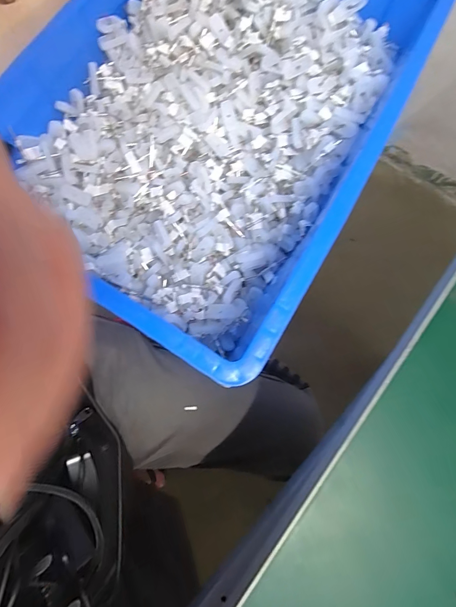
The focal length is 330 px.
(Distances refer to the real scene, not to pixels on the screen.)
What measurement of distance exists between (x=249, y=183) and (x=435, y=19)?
0.907 ft

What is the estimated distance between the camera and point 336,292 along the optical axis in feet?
3.222

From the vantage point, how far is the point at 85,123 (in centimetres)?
43.1

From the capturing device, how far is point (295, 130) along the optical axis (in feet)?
1.518

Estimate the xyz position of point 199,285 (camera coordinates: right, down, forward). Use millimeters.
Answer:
(-45, -29, 476)

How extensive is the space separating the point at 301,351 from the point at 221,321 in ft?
1.704

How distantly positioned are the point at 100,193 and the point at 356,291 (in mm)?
754

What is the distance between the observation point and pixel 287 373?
21.59 inches

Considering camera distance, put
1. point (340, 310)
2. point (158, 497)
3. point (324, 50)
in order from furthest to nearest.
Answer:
point (340, 310)
point (158, 497)
point (324, 50)

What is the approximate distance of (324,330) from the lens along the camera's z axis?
953 millimetres

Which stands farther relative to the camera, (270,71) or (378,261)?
(378,261)

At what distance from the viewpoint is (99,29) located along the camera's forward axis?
0.396 meters

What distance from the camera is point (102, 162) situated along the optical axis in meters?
0.446

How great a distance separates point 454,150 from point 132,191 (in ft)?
3.083

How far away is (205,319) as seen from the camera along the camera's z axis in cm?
46.5

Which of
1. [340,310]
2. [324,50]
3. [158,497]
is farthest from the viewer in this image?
[340,310]

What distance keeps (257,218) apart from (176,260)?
13.8 centimetres

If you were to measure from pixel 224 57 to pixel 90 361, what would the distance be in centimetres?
47.1

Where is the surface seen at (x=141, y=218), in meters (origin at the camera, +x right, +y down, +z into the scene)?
(-0.137, -0.133, 0.490)

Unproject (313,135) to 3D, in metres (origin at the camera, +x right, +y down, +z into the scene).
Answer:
(0.115, -0.232, 0.441)

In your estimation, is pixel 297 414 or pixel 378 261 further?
pixel 378 261

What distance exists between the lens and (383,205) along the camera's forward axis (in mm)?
1026
